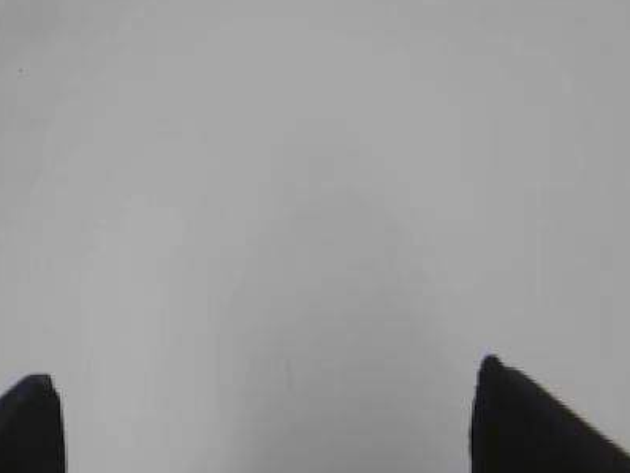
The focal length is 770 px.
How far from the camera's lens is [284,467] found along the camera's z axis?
345 mm

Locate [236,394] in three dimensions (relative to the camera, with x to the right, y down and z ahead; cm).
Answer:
(-3.7, 7.5, 36.6)

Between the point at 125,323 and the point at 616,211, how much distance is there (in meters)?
0.266

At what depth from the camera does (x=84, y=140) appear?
0.458 meters

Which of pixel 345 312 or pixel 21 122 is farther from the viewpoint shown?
pixel 21 122

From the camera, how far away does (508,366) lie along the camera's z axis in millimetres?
375

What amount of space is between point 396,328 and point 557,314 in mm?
80

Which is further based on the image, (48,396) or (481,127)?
(481,127)

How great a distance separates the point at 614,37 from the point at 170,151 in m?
0.288

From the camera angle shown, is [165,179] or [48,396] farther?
[165,179]

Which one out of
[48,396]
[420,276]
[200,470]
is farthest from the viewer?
[420,276]

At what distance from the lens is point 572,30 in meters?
0.510

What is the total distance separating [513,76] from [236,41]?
0.175 metres

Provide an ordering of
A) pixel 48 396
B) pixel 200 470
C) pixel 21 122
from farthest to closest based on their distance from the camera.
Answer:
pixel 21 122
pixel 200 470
pixel 48 396

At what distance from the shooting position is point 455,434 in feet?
1.166

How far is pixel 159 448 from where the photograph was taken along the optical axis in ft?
1.149

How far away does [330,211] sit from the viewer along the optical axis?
16.85 inches

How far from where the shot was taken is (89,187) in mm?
437

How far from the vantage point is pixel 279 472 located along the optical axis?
0.344 metres

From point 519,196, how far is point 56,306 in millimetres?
255

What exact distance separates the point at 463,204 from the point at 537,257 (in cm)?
4.8

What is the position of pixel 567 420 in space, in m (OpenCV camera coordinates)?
(0.032, 0.023, 0.101)

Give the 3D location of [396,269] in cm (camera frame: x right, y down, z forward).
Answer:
(4.2, 1.7, 40.6)
